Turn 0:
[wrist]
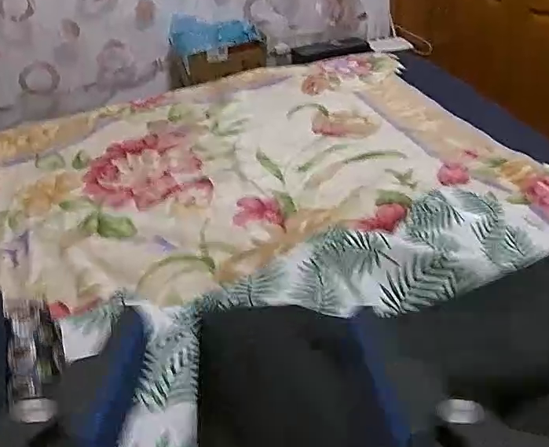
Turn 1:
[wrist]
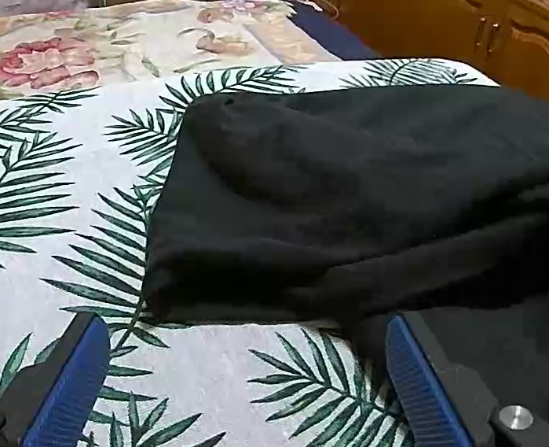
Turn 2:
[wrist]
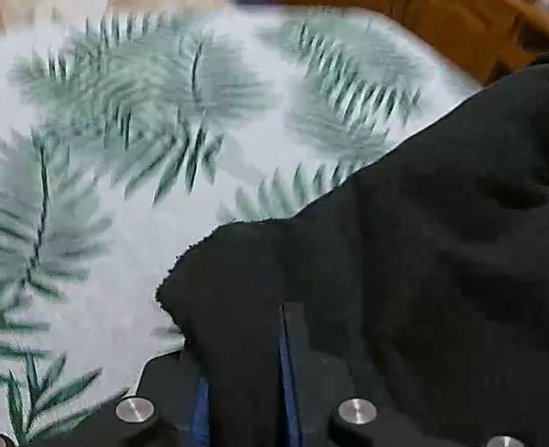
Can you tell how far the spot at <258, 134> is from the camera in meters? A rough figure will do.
0.27
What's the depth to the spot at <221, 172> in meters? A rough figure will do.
0.24
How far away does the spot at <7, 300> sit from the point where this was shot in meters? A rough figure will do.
0.16
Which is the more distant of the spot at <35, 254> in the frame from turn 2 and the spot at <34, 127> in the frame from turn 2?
spot at <34, 127> in the frame from turn 2
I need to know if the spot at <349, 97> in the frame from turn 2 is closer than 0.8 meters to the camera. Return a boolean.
True
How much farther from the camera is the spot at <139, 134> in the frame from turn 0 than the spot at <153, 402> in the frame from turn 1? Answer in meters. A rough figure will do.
0.88
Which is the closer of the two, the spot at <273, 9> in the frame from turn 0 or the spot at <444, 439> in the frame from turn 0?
spot at <444, 439> in the frame from turn 0
